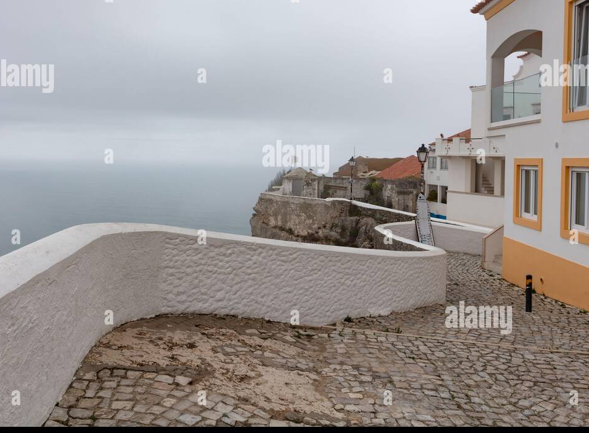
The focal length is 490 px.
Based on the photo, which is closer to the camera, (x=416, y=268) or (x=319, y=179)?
(x=416, y=268)

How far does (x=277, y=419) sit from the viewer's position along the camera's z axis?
153 inches

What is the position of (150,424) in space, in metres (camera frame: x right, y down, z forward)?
(-0.97, 1.39, 3.38)

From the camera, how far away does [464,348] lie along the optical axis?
6568 mm

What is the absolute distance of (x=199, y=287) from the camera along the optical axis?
6245 millimetres

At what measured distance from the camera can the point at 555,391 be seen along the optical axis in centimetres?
504

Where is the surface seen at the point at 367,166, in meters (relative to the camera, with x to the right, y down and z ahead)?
(9.58, -6.56, 63.56)

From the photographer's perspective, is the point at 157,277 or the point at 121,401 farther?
the point at 157,277

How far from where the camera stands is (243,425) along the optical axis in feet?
12.0

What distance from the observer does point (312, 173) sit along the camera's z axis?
42.4 meters

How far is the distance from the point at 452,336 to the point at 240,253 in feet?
11.7

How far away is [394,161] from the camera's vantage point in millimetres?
70525

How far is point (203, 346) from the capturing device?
512 cm

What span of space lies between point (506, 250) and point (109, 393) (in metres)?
11.8

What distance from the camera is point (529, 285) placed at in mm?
9269

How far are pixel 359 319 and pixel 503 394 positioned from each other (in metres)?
3.21

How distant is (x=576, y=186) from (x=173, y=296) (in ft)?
27.3

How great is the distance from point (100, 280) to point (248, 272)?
2.32 m

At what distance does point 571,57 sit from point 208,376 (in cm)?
949

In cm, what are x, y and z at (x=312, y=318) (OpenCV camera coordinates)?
(28, 154, 746)
